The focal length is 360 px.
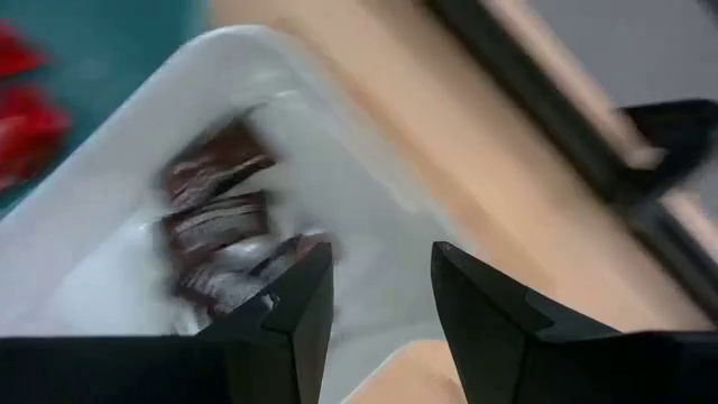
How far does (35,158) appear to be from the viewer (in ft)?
0.537

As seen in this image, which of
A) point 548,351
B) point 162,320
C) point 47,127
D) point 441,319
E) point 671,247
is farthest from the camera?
point 671,247

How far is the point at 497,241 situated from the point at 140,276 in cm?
19.7

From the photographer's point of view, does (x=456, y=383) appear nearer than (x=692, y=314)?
Yes

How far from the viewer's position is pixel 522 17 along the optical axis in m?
0.193

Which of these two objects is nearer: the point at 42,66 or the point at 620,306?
the point at 42,66

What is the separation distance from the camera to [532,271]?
22.2 centimetres

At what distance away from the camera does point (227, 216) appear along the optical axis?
0.576ft

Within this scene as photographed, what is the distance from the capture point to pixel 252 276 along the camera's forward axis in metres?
0.179

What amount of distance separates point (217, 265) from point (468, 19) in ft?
0.575

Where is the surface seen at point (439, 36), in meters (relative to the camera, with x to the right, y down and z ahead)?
(0.044, -0.089, 0.198)

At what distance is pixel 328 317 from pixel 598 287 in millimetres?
215

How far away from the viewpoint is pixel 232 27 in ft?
0.594

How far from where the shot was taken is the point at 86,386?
36 millimetres

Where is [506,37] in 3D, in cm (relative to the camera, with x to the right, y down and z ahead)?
(7.7, -8.5, 18.9)

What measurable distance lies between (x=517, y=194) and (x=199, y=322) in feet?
0.603

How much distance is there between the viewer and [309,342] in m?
0.068

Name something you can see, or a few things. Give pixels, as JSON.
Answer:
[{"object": "white basket", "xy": [134, 124]}]
